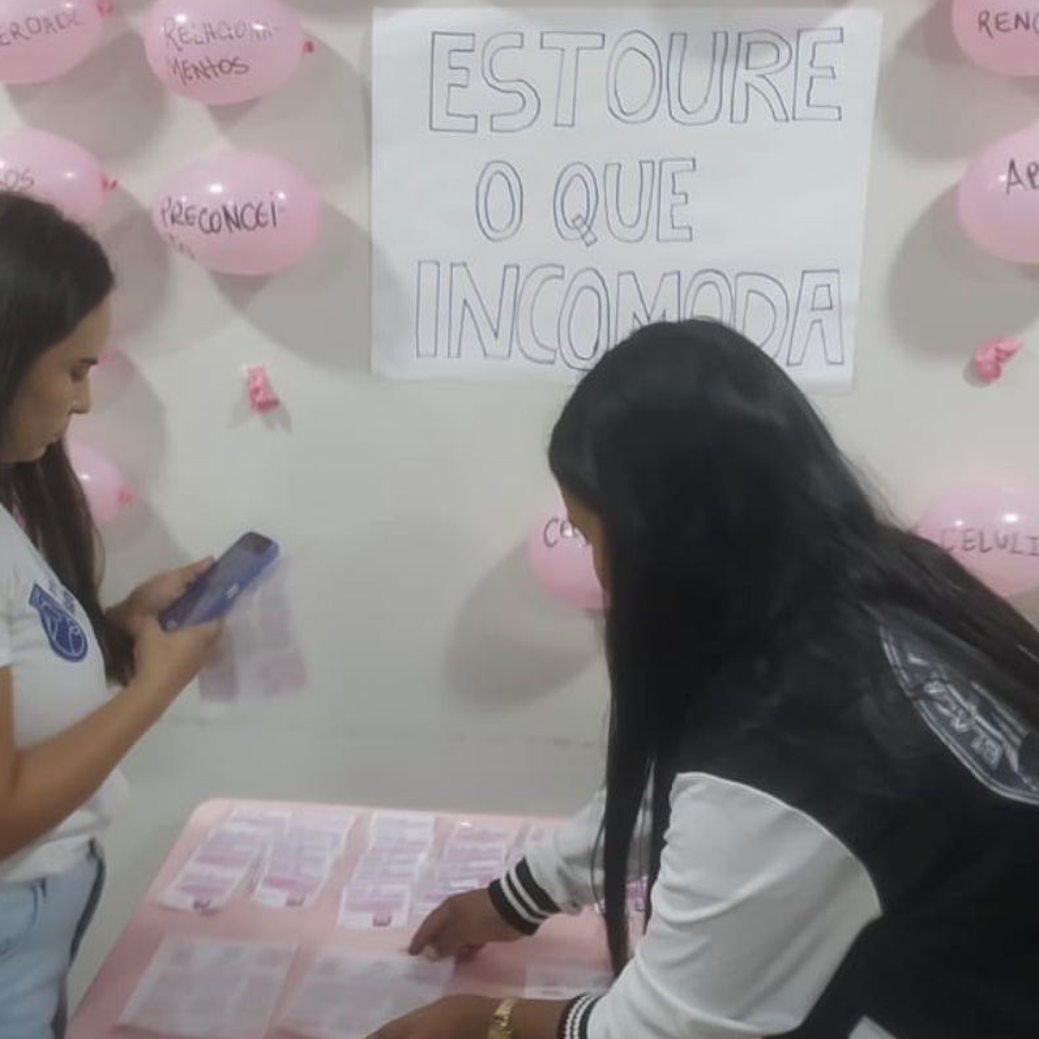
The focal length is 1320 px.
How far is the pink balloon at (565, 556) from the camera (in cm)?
166.0
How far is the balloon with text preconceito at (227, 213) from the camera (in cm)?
158.8
